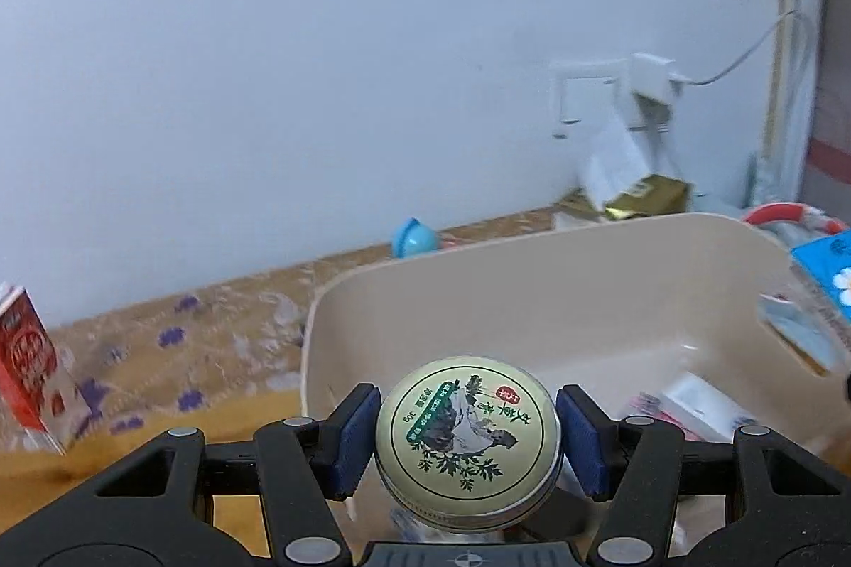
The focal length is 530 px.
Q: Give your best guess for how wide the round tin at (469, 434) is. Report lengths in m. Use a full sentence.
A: The round tin at (469, 434) is roughly 0.047 meters across.
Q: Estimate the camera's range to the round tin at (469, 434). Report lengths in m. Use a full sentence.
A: Looking through the camera, the round tin at (469, 434) is about 0.129 meters away.
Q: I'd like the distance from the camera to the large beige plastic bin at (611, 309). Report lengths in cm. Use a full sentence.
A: From where the picture was taken, the large beige plastic bin at (611, 309) is about 38.1 centimeters away.
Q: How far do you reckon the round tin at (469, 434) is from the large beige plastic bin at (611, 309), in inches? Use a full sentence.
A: The 3D distance between the round tin at (469, 434) and the large beige plastic bin at (611, 309) comes to 10.8 inches.
